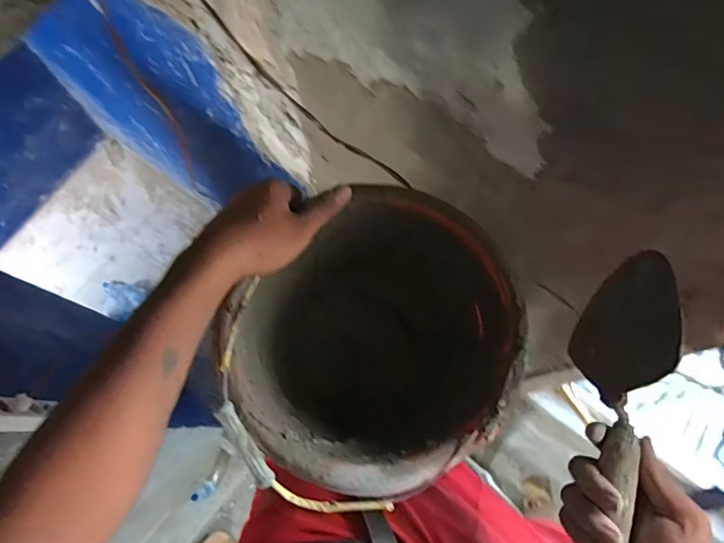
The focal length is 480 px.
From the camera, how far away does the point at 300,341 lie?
653 mm

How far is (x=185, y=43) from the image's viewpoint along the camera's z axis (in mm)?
1053

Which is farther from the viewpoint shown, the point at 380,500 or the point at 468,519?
the point at 468,519

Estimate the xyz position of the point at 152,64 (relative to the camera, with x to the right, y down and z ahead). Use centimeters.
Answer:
(-56.9, -56.0, 126.8)

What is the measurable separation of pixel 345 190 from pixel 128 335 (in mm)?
227

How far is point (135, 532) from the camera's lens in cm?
204.2

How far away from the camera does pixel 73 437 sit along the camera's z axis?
1.125 feet

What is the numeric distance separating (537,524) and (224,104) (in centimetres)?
114.1

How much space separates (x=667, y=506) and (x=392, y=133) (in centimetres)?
56.8

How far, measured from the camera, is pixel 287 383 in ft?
2.101

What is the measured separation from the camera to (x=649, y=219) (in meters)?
0.525

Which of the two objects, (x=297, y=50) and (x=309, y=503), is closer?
(x=309, y=503)

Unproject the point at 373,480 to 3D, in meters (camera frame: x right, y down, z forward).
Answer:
(0.009, 0.177, 0.408)

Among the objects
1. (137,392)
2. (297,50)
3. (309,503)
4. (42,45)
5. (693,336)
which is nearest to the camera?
(137,392)

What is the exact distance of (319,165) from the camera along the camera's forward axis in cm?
105.1

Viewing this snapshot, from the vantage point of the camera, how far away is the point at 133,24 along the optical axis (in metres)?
1.145

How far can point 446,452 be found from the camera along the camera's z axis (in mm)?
420

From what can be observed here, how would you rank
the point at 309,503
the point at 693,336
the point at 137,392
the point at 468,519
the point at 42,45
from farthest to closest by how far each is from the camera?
the point at 42,45, the point at 693,336, the point at 468,519, the point at 309,503, the point at 137,392

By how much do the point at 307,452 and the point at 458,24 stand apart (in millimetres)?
432

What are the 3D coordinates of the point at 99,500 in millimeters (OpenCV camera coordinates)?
(-196, 170, 350)

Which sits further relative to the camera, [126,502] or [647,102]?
[647,102]

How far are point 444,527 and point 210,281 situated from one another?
338 mm

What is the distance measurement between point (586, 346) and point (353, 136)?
1.795ft
